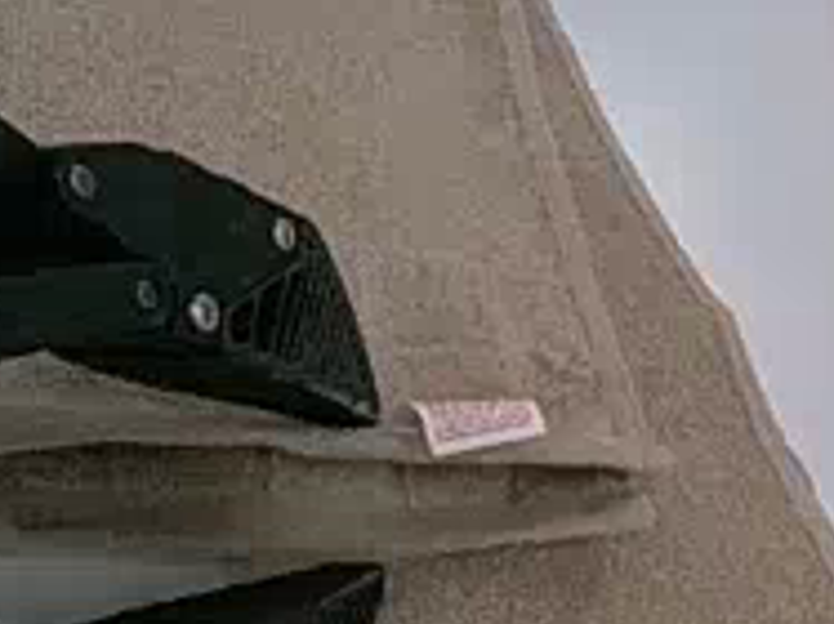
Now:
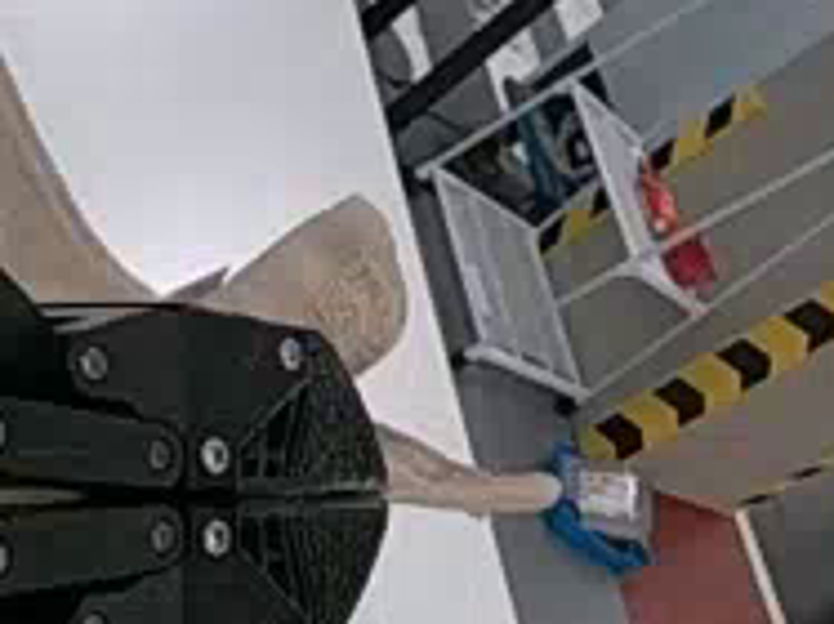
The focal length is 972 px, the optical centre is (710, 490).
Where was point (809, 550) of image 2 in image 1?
out of view
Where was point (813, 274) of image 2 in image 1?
out of view
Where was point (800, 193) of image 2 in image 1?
out of view
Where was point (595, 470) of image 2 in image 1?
out of view
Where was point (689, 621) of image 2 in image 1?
out of view
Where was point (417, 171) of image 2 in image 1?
hidden
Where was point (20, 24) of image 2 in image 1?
out of view
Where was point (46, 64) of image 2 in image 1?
out of view
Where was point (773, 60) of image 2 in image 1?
out of view
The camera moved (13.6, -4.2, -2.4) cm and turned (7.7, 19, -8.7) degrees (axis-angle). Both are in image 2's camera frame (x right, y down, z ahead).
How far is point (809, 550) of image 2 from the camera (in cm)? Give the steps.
Match in image 1: out of view, so can't triangulate
Depth ≈ 382.4 cm
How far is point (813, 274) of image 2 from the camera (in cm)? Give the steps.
Match in image 1: out of view, so can't triangulate
Depth ≈ 225.1 cm
